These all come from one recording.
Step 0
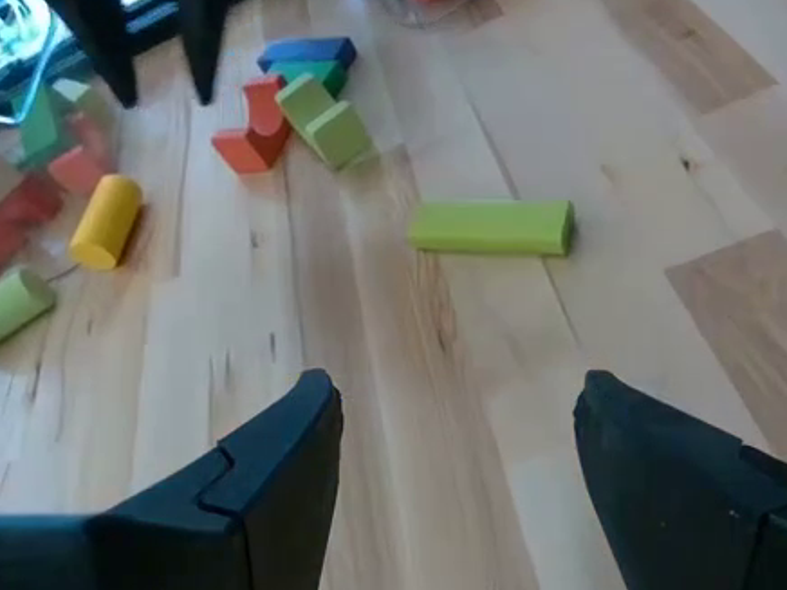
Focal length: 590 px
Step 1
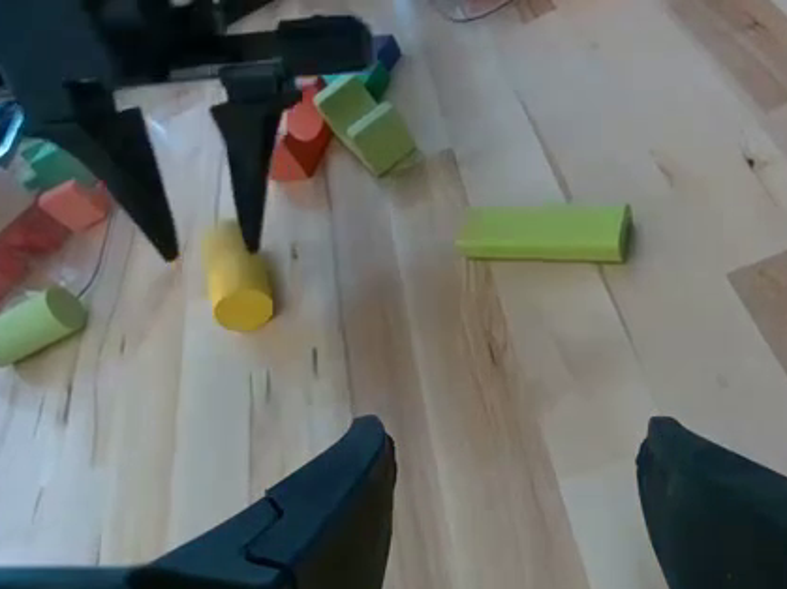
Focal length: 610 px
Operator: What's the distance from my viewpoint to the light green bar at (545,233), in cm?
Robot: ~26.2cm.
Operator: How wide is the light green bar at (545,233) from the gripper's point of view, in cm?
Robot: ~2.5cm.
